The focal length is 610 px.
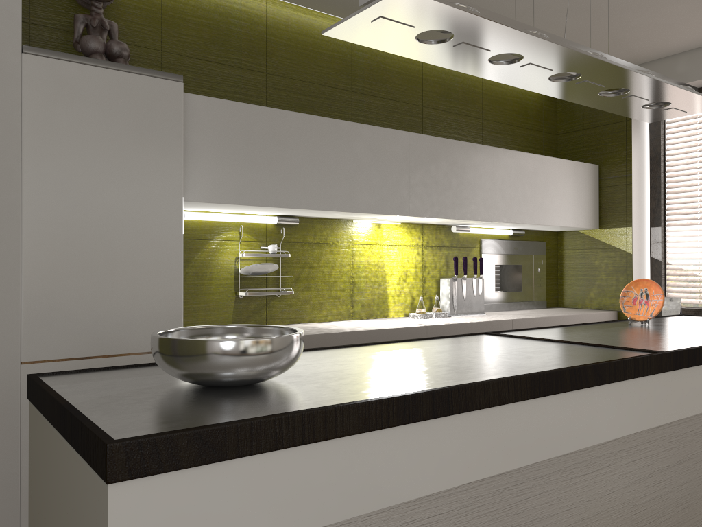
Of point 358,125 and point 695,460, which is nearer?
point 695,460

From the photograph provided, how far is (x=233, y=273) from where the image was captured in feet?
9.46

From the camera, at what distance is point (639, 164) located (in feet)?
13.1

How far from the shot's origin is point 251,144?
2573 millimetres

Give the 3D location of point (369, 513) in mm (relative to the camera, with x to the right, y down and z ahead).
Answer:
(39, 543, 1320)

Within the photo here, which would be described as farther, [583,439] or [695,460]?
[695,460]

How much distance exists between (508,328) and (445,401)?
2.29 meters

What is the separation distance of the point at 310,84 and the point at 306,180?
691 mm

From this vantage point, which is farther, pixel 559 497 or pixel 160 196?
pixel 160 196

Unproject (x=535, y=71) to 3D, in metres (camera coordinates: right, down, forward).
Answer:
(0.58, -0.60, 1.91)

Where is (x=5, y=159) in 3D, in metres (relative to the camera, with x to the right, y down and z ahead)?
(-1.09, -0.33, 1.92)

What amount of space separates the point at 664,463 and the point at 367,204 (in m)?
1.63

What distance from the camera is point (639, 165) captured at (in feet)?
13.1

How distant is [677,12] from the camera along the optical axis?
3.10 metres

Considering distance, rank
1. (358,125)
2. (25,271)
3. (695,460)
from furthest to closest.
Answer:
(358,125)
(695,460)
(25,271)

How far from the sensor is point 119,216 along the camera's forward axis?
212cm

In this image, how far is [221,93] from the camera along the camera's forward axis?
2854 millimetres

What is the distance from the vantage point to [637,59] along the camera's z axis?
12.4 ft

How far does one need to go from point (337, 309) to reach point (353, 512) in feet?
7.23

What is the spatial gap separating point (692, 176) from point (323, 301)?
37.0 feet

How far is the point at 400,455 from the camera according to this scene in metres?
1.11

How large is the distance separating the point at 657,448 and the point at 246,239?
6.29 ft

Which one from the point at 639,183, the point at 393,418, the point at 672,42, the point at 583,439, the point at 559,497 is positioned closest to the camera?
the point at 393,418
